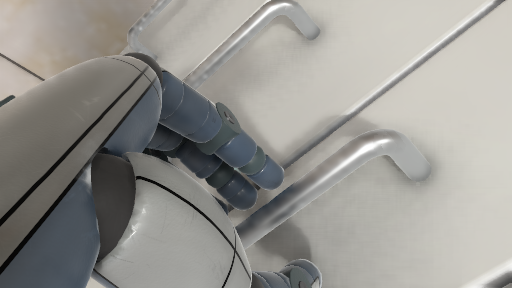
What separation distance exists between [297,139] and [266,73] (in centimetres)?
6.9

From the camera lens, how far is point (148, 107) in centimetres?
10.7

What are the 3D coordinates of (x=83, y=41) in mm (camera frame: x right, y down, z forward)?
(-246, -146, 581)

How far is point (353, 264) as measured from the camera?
6.71 inches

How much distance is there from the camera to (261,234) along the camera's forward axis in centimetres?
16.5

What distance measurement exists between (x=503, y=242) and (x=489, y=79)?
0.230 ft

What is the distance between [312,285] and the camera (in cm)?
14.6

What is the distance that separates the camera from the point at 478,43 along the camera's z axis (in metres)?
0.18

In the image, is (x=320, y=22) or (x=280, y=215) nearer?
(x=280, y=215)

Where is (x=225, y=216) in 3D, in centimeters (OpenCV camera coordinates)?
(-0.7, 1.7, 9.7)

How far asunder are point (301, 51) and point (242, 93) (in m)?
0.05

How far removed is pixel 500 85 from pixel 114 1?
51.6 cm

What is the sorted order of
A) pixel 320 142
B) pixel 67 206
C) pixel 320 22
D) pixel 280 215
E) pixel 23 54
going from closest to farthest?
1. pixel 67 206
2. pixel 280 215
3. pixel 320 142
4. pixel 320 22
5. pixel 23 54

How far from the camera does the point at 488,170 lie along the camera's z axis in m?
0.15

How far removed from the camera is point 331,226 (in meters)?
0.19

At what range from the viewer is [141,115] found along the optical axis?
103 mm

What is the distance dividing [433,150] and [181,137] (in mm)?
107

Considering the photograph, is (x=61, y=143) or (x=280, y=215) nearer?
(x=61, y=143)

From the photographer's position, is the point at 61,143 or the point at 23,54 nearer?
the point at 61,143

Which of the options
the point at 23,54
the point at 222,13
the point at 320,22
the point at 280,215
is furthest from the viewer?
the point at 23,54

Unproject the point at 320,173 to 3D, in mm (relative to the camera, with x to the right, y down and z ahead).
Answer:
(24, 11, 154)

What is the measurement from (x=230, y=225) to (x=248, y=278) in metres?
0.01

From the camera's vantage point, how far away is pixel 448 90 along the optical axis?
0.18 metres
